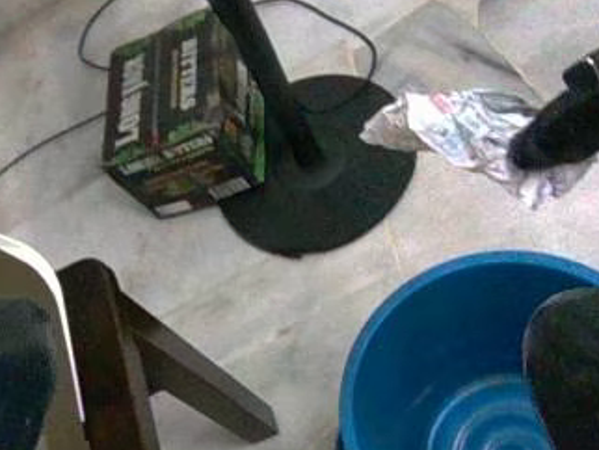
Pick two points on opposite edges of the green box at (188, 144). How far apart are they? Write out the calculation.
Real size ≈ 25.1 cm
Opposite edges: (141, 39), (215, 202)
Apparent size = √((215 - 141)² + (202 - 39)²) = 179 px
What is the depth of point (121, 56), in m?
1.066
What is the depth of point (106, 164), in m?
0.993
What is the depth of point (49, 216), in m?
1.159
